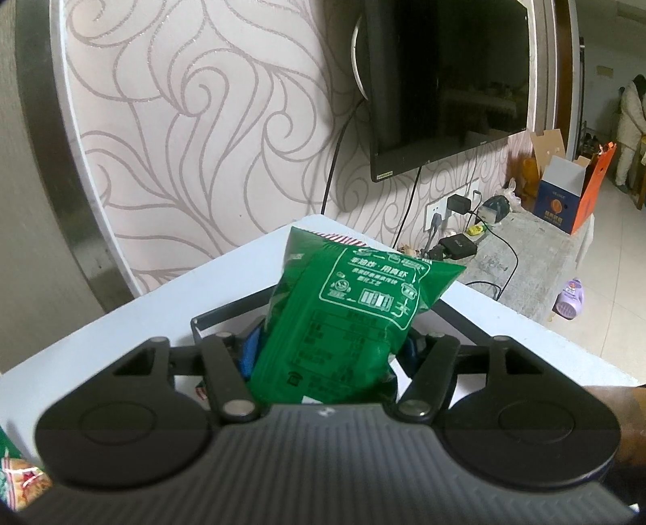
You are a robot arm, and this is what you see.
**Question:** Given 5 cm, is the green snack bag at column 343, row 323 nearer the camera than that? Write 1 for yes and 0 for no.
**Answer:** 0

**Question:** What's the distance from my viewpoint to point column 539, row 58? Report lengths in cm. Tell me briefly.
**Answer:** Maybe 101.9 cm.

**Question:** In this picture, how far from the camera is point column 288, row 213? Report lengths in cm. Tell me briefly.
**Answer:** 54.9 cm.

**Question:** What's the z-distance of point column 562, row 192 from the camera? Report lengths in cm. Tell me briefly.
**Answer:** 90.2 cm from the camera.

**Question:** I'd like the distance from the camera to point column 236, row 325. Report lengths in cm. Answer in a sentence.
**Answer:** I'd say 22.8 cm.

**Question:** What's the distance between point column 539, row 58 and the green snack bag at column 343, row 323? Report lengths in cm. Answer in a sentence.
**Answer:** It comes to 175.2 cm.

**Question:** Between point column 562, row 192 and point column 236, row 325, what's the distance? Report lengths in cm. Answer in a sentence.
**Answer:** They're about 124.2 cm apart.

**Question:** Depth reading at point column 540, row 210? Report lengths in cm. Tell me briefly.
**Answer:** About 103.1 cm from the camera.

